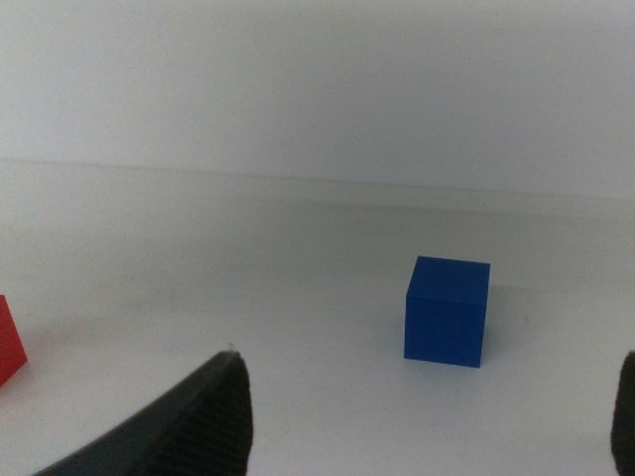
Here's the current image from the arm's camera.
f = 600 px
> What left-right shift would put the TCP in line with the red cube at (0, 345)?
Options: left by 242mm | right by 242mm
left by 242mm
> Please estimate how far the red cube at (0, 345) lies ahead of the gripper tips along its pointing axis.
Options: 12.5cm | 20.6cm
20.6cm
